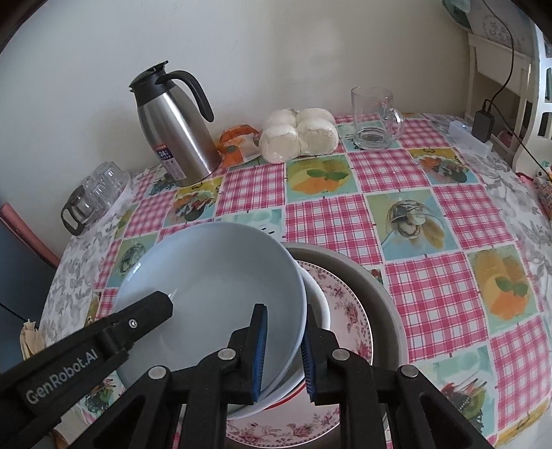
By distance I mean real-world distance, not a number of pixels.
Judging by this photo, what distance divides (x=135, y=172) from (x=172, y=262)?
2.250 feet

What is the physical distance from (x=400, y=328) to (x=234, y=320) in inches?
5.15

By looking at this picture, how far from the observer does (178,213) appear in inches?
16.70

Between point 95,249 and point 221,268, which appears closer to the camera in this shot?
point 221,268

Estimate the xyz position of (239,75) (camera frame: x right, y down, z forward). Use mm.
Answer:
(-91, -382, 485)

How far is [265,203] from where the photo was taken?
1.227 ft

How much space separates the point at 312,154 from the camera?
1.390 ft

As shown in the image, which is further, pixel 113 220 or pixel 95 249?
pixel 113 220

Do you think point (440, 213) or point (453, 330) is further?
point (440, 213)

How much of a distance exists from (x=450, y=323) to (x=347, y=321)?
0.444ft

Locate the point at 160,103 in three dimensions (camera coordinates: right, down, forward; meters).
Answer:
(-0.221, -0.241, 0.355)

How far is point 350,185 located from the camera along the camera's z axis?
1.155ft

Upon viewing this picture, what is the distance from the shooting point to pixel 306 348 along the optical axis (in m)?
0.080

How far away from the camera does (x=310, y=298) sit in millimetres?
140

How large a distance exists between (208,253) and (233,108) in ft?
1.729

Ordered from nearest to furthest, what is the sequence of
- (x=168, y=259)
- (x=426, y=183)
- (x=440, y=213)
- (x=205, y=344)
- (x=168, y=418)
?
(x=168, y=418), (x=205, y=344), (x=168, y=259), (x=440, y=213), (x=426, y=183)

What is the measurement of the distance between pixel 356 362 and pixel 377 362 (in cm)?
10.9

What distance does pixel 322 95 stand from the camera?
1.718ft

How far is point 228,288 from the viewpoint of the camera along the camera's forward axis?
0.475ft

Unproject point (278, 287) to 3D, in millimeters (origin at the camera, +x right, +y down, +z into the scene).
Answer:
(1, 34, 123)

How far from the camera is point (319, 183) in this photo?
0.371 m

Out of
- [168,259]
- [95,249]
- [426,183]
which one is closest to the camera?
[168,259]
